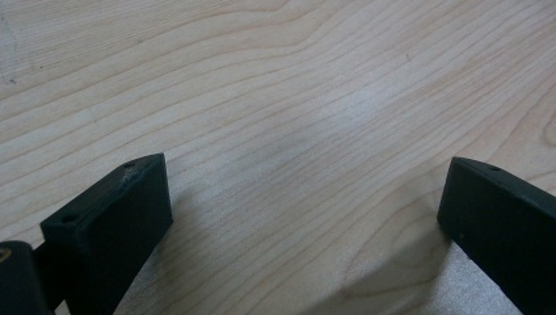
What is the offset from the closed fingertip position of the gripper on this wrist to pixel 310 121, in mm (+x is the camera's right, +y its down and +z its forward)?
(3, -22, 0)

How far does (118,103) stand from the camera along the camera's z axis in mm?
117

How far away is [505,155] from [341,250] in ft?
0.242

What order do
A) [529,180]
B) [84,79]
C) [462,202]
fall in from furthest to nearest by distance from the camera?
1. [84,79]
2. [529,180]
3. [462,202]

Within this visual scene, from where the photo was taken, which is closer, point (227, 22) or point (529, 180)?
point (529, 180)

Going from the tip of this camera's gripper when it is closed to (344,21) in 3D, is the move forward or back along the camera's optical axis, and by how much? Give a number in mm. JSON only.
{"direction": "forward", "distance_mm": 24}

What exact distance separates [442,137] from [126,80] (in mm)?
133

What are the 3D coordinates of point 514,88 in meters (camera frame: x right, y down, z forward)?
(0.101, -0.029, 0.120)

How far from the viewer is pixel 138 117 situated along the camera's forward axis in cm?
11.4

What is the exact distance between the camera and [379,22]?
5.40 inches

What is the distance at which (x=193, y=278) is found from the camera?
0.089 m

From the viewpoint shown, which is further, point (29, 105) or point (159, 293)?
point (29, 105)

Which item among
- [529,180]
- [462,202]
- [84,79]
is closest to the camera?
[462,202]

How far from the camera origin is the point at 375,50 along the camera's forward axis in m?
0.130

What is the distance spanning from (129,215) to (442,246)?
0.094 meters

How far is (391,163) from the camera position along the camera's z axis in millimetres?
106

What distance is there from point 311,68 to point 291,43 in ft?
0.056

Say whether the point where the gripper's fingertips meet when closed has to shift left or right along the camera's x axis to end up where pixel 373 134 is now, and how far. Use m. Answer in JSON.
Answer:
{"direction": "right", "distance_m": 0.027}

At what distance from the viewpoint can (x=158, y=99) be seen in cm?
11.8

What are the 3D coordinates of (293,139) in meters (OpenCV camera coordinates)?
(0.006, -0.007, 0.110)

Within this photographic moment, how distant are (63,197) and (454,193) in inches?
5.04

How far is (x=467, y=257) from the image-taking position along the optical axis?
0.091m

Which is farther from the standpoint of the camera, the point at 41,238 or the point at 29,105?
the point at 29,105

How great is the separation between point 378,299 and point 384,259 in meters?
0.012

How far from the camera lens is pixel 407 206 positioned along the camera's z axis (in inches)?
3.89

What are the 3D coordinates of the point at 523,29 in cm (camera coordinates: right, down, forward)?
(11.7, -6.1, 13.5)

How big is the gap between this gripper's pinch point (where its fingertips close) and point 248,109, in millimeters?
35
